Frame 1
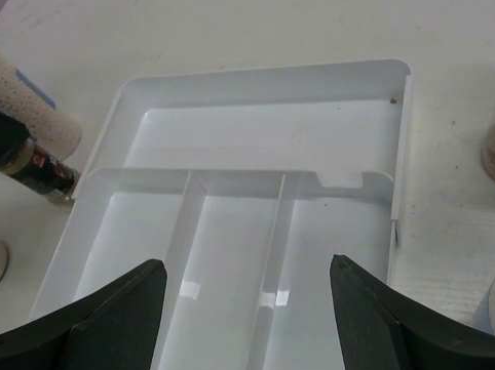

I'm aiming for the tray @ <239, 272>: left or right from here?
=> Left!
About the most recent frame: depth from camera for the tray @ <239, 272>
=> It's about 311 mm away.
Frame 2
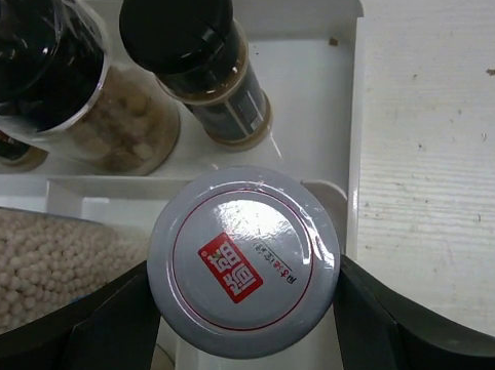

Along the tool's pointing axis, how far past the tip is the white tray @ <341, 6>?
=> Around 133 mm to go.
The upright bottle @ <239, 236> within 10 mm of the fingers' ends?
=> no
